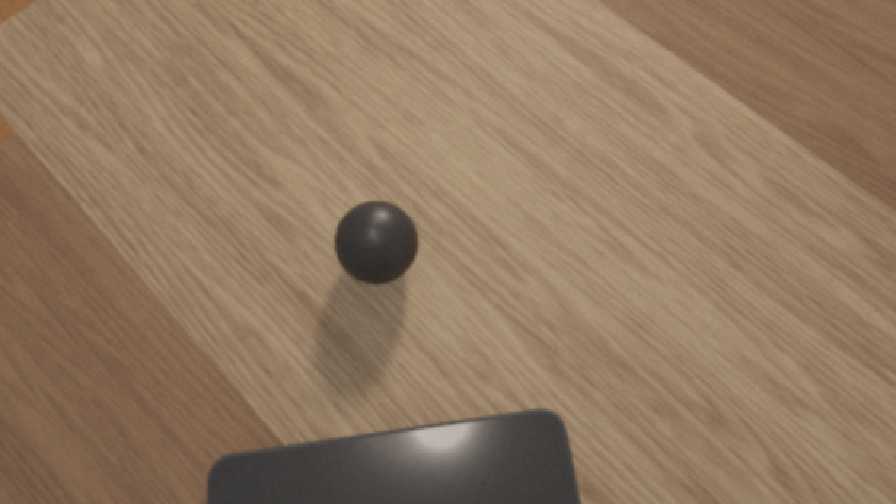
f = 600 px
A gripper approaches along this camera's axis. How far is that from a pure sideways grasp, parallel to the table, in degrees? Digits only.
70
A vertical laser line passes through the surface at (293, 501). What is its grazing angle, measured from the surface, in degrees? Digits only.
90
